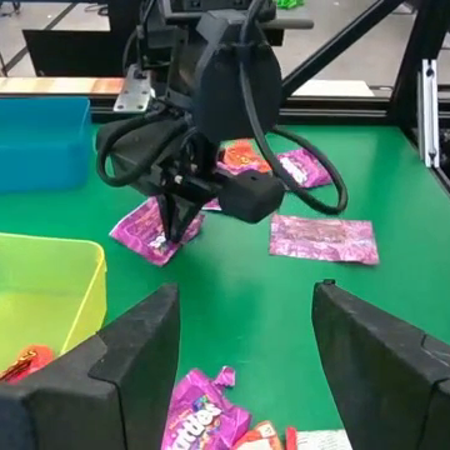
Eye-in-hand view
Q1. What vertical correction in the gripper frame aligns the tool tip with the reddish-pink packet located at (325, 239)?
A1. You'd move 0.10 m down.

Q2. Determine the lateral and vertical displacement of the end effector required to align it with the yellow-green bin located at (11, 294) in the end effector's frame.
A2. Go 0.19 m left and 0.13 m down.

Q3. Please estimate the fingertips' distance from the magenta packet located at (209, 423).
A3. It measures 0.21 m.

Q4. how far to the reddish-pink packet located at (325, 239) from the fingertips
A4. Around 0.34 m, I'd say.

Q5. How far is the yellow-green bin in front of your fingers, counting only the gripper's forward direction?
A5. 0.23 m from the fingertips.

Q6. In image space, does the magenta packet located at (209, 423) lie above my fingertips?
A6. No.

